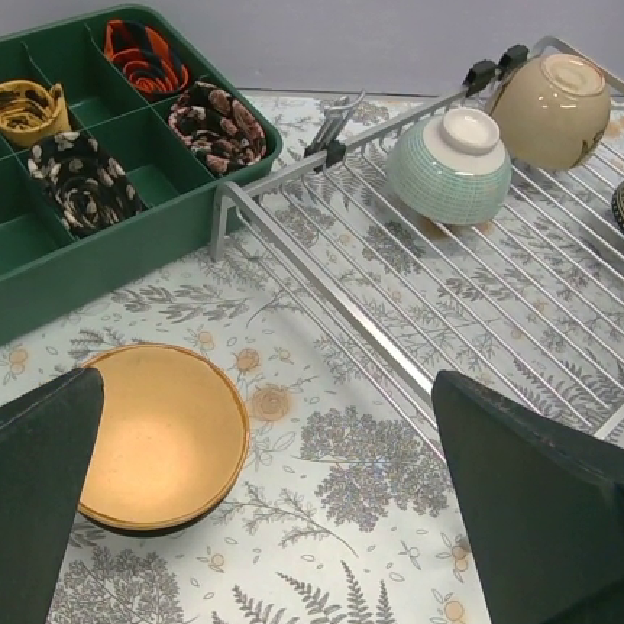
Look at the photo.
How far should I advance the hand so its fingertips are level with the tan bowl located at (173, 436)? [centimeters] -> 9cm
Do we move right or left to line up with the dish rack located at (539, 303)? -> right
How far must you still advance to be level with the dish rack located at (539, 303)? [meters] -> 0.25m
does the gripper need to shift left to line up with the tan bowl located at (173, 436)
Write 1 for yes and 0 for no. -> 1
